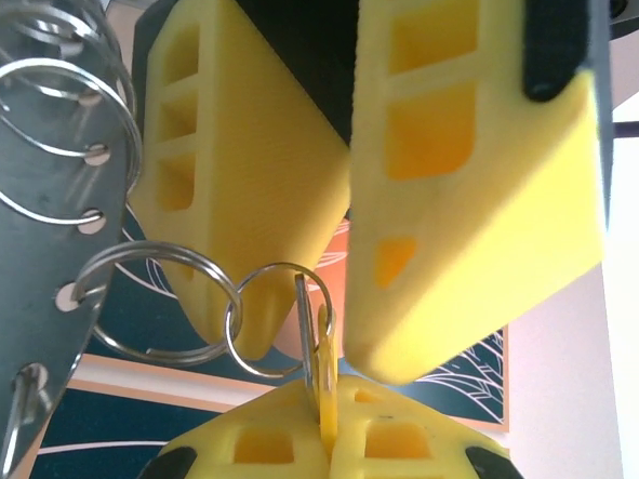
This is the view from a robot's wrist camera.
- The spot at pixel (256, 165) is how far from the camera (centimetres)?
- 8.1 centimetres.
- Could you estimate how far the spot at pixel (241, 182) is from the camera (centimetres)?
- 7.9 centimetres.
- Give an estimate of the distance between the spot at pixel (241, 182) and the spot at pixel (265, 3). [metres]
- 0.035 metres.
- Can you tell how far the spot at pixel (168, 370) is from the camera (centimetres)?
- 55.4 centimetres.
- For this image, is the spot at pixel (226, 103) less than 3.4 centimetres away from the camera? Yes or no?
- No.
